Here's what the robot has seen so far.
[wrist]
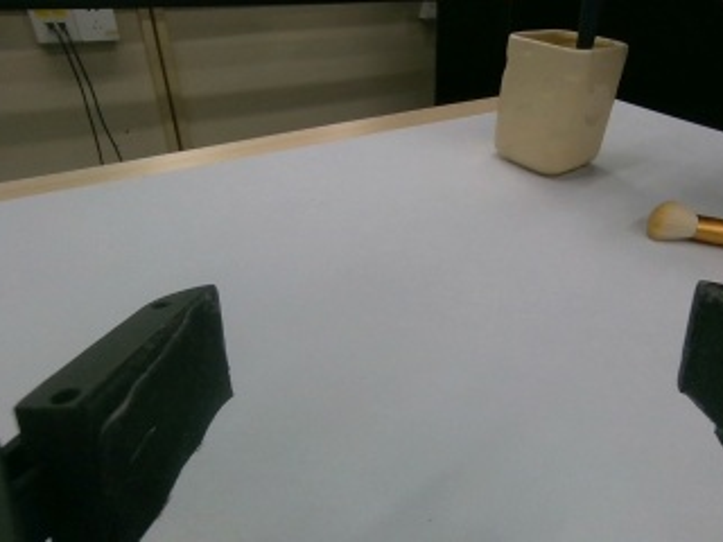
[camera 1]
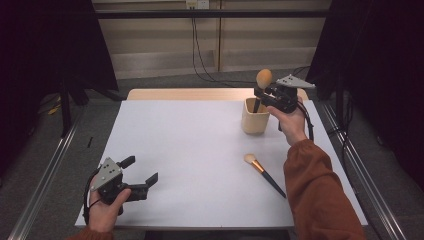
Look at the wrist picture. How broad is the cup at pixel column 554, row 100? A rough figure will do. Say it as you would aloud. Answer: Nine centimetres
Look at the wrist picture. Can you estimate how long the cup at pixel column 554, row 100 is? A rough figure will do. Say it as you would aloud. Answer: Thirteen centimetres
